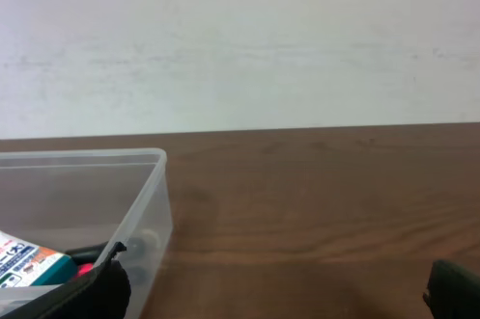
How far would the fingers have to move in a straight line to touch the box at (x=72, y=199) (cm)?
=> 35.2
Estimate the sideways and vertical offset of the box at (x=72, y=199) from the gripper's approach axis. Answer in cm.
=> 23.5 left, 10.6 down
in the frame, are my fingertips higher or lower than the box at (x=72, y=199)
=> lower
